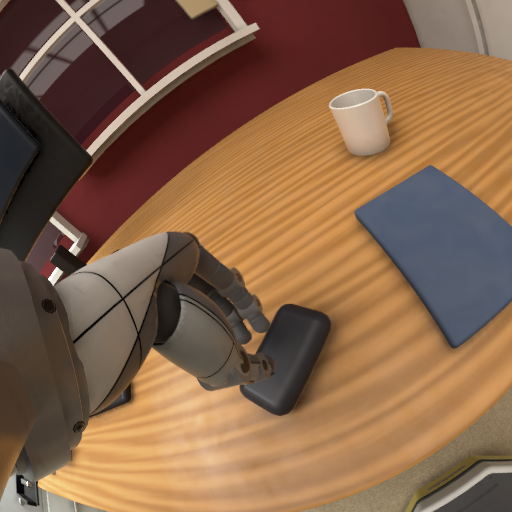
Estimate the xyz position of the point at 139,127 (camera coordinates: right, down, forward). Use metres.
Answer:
(-0.633, -0.699, 1.063)

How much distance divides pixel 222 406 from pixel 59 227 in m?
1.508

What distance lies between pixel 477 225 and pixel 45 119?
2.516 feet

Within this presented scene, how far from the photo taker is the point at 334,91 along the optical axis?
0.617 metres

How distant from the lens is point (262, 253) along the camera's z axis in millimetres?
344

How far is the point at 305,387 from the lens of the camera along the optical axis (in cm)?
20.1

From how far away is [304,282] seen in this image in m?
0.276

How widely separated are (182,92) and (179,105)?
75 millimetres

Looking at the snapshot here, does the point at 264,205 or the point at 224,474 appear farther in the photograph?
the point at 264,205

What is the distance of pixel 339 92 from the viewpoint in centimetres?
59.2

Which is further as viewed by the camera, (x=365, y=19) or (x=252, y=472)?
(x=365, y=19)

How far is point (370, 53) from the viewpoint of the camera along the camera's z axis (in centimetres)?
106.5

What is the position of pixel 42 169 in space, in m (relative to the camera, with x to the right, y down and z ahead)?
(-0.512, -0.207, 0.383)

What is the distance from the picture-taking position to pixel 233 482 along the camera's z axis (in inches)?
6.46

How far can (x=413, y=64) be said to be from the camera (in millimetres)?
501

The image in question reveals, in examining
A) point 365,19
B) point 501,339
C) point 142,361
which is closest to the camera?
point 142,361

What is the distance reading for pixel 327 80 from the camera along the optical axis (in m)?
0.736

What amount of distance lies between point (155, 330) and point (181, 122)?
4.420 ft

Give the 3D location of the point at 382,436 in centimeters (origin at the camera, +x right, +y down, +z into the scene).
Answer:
(10.3, 14.8, 13.7)

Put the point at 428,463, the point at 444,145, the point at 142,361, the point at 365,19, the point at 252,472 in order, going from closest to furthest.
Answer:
the point at 142,361 → the point at 252,472 → the point at 444,145 → the point at 428,463 → the point at 365,19

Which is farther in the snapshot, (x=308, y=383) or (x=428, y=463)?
(x=428, y=463)

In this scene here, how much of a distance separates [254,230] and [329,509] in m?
1.049

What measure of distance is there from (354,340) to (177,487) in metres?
0.273
